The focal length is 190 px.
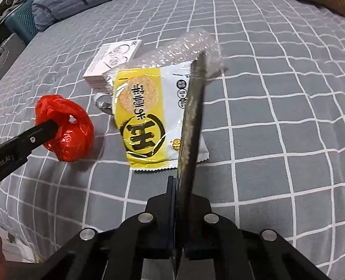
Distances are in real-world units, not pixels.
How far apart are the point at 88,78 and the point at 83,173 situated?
5.17 inches

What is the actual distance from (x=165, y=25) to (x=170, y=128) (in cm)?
26.7

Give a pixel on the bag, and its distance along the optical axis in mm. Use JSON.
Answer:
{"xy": [70, 132], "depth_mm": 166}

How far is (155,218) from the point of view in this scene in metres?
0.08

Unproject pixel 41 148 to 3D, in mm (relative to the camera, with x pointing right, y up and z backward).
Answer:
(-200, -14, -232)

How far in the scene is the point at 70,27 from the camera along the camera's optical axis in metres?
0.56

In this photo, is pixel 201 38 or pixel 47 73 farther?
pixel 47 73

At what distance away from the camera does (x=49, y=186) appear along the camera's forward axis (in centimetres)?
19.3

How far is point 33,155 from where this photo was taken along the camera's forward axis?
22.9cm

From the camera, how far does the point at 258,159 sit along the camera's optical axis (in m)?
0.15

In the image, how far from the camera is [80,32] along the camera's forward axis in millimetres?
464

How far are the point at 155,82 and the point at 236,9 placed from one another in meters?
0.31

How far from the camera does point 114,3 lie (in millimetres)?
556

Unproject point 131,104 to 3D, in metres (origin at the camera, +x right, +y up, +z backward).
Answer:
(-0.040, 0.034, -0.173)

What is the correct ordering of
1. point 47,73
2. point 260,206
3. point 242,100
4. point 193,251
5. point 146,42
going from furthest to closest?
point 47,73
point 146,42
point 242,100
point 260,206
point 193,251

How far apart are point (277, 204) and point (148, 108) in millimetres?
145

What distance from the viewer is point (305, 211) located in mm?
118

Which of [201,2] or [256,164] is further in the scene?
[201,2]
